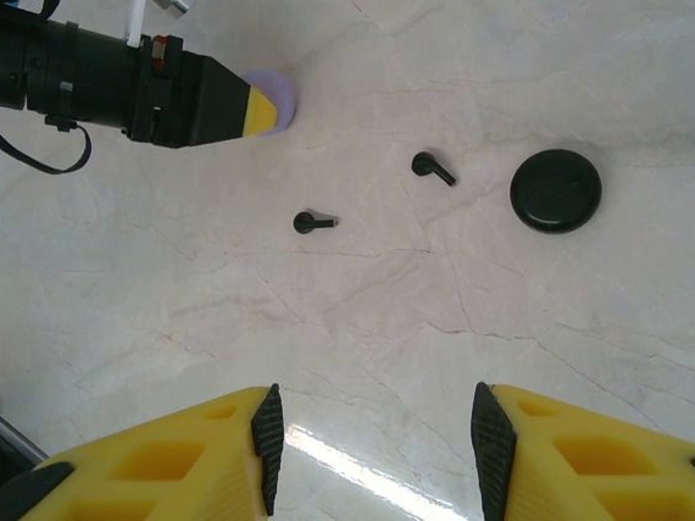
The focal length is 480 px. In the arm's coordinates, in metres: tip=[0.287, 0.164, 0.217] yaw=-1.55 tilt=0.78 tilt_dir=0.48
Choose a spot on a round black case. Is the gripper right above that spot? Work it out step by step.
Round black case: at (555, 189)
Spot straight below the gripper: (518, 360)
Offset right in the picture ~ 0.030 m
Offset up in the picture ~ 0.093 m
Picture right, in the arm's axes = (cos(yaw), sin(yaw)) = (cos(-1.55), sin(-1.55)) = (0.021, -1.000)
Picture up, in the arm's axes = (-sin(yaw), cos(yaw)) = (1.000, 0.021)
Move = offset right * picture right + offset up * picture up = 0.030 * (0.021, -1.000) + 0.093 * (1.000, 0.021) = (0.094, -0.028) m
New position = tip + move = (0.287, 0.164) + (0.094, -0.028) = (0.381, 0.136) m
Length of the move = sqrt(0.094**2 + (-0.028)**2) = 0.098 m
Lined up (within 0.02 m)? 0.098 >= 0.02, so no
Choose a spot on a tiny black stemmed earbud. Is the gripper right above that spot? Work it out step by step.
Tiny black stemmed earbud: at (433, 166)
Spot straight below the gripper: (518, 360)
Offset right in the picture ~ -0.043 m
Offset up in the picture ~ 0.121 m
Picture right, in the arm's axes = (cos(yaw), sin(yaw)) = (cos(-1.55), sin(-1.55)) = (0.021, -1.000)
Picture up, in the arm's axes = (-sin(yaw), cos(yaw)) = (1.000, 0.021)
Move = offset right * picture right + offset up * picture up = -0.043 * (0.021, -1.000) + 0.121 * (1.000, 0.021) = (0.120, 0.046) m
New position = tip + move = (0.287, 0.164) + (0.120, 0.046) = (0.407, 0.210) m
Length of the move = sqrt(0.120**2 + 0.046**2) = 0.129 m
Lined up (within 0.02 m)? 0.129 >= 0.02, so no
